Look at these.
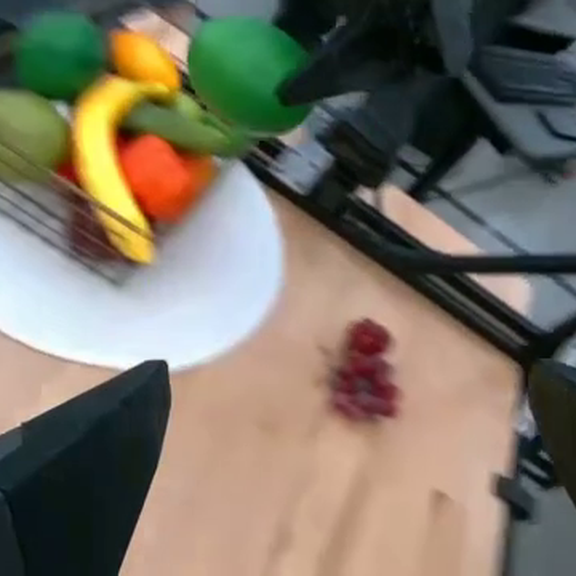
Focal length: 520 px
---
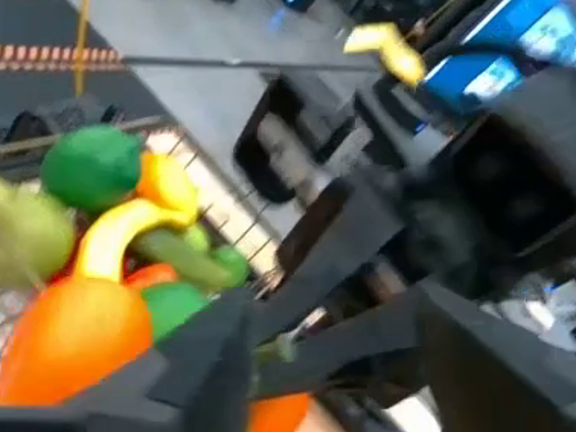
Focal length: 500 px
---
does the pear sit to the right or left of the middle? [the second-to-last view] Left.
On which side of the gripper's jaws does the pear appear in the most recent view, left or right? Left.
